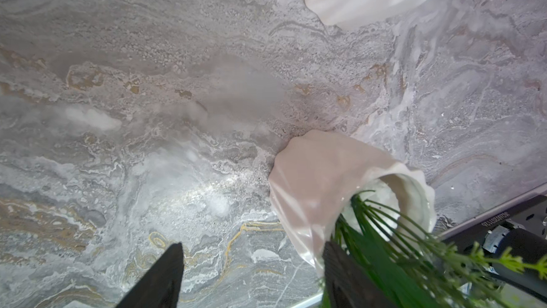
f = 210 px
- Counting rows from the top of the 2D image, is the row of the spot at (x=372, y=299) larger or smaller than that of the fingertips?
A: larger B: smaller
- A: larger
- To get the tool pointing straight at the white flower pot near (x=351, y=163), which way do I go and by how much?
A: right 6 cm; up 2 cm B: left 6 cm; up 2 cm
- A: right 6 cm; up 2 cm
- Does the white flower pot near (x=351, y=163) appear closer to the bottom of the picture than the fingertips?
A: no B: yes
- A: no
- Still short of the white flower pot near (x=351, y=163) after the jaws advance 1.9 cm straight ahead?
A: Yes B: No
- A: Yes
